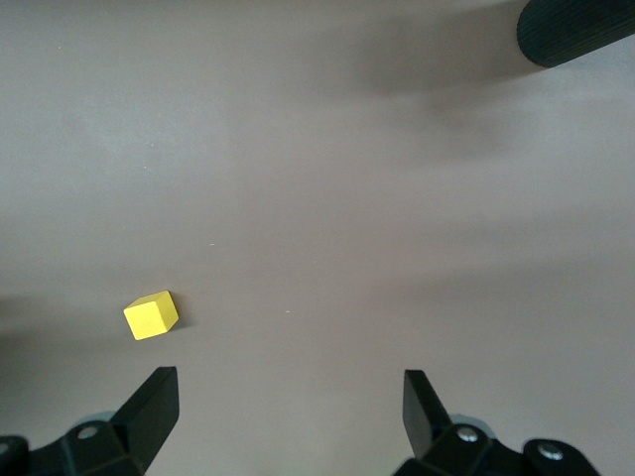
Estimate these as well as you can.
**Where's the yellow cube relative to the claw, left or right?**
Pretty sure it's left.

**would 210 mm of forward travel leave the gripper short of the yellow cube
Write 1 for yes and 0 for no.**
1

